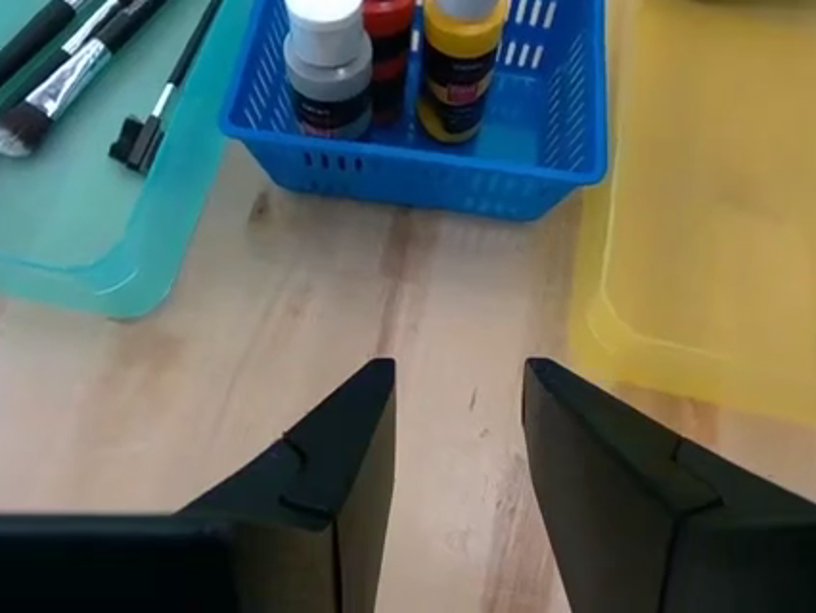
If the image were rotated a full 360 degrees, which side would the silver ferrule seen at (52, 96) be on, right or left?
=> Left.
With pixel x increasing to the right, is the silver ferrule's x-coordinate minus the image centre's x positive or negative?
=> Negative.
